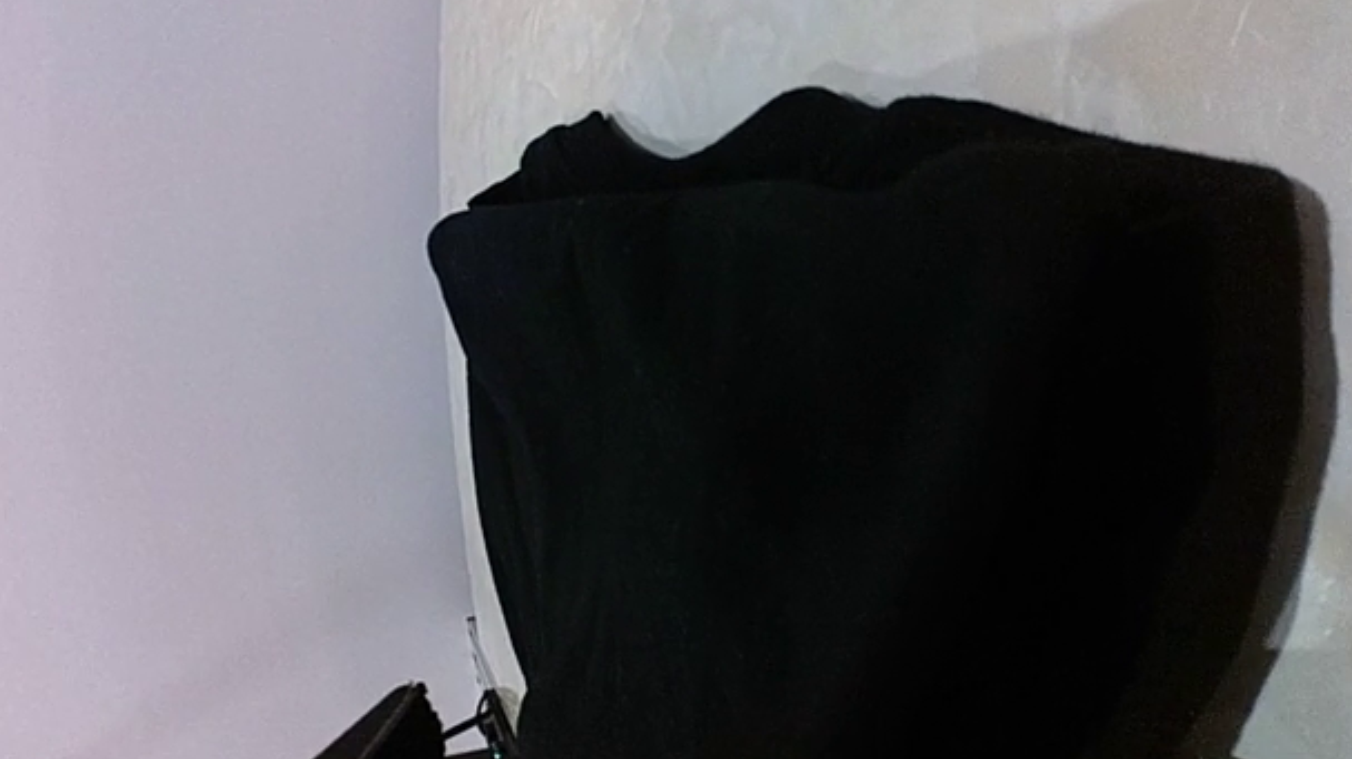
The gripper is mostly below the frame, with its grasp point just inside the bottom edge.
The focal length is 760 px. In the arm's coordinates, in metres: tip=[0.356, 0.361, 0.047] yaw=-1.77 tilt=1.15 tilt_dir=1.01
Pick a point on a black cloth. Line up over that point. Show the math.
Black cloth: at (869, 408)
Where the gripper would land: (841, 691)
Error right in the picture ≈ -0.009 m, ignoring height (the point only appears right of the landing spot because of the viewpoint)
Error up in the picture ≈ 0.040 m
Picture right, in the arm's axes = (cos(yaw), sin(yaw)) = (cos(-1.77), sin(-1.77)) = (-0.198, -0.980)
Picture up, in the arm's axes = (-sin(yaw), cos(yaw)) = (0.980, -0.198)
Move = error right × picture right + error up × picture up = -0.009 × (-0.198, -0.980) + 0.040 × (0.980, -0.198) = (0.041, 0.001) m
Goal = tip + move = (0.356, 0.361) + (0.041, 0.001) = (0.397, 0.362) m
Length of the move = √(0.041² + 0.001²) = 0.041 m
Already lined up (within 0.02 m)? 0.041 ≥ 0.02, so no
